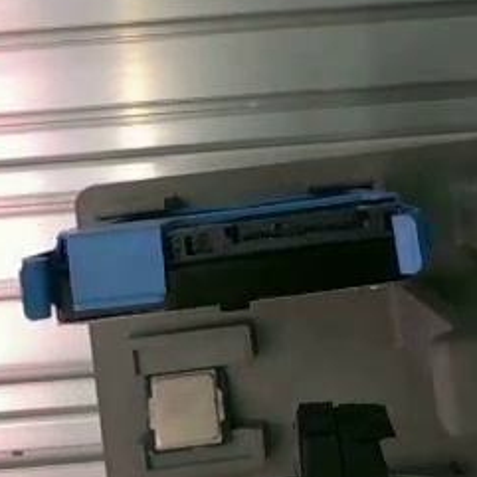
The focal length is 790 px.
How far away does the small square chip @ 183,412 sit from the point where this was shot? 35.6 centimeters
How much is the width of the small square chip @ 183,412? 3.3 centimeters
